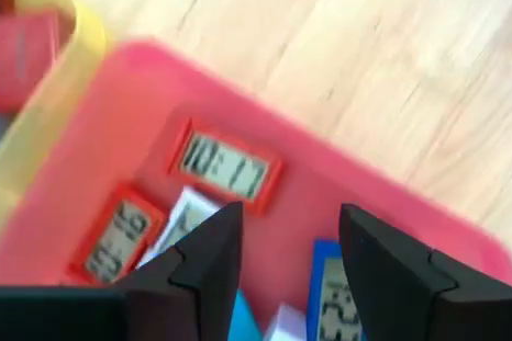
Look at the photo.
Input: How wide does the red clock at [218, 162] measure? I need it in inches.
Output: 1.3 in
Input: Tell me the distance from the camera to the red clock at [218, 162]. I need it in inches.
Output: Depth: 7.7 in.
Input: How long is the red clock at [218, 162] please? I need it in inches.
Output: close to 2.4 in
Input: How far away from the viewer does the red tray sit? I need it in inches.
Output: 7.4 in.
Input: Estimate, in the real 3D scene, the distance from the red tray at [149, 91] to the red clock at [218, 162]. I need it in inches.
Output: Just about 2.1 in.
